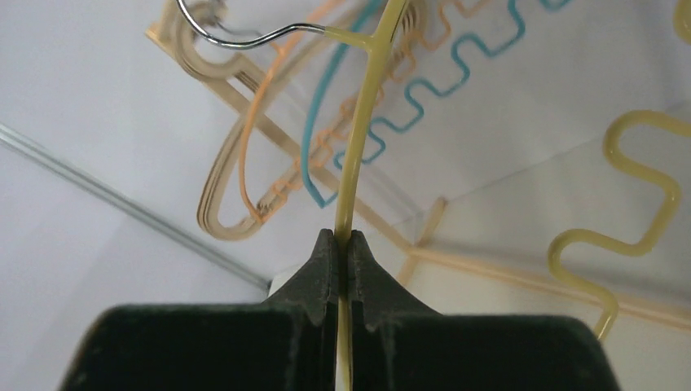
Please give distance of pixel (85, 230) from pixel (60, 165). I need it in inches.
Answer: 6.5 inches
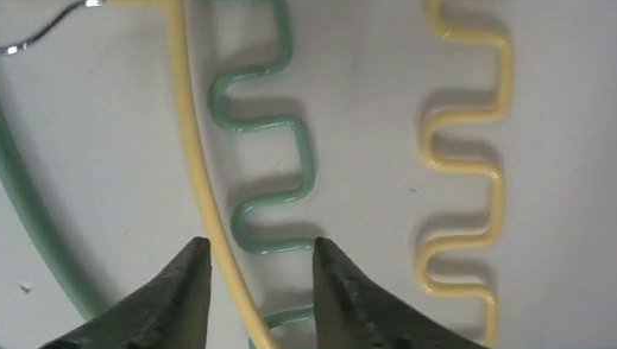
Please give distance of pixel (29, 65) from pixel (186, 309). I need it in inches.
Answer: 5.3 inches
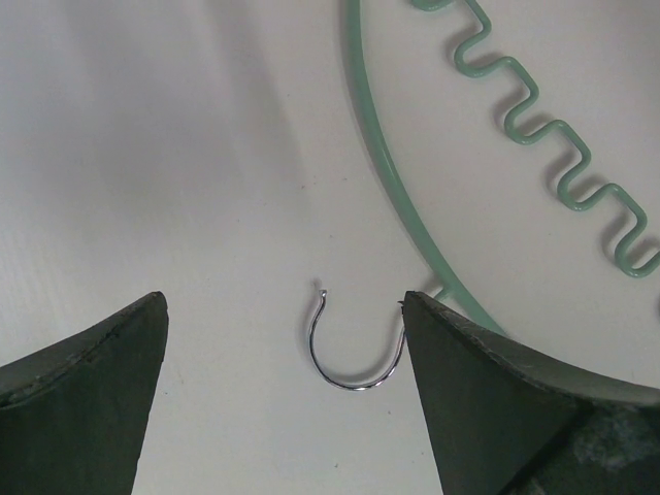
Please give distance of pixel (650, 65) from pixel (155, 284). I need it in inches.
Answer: 12.7 inches
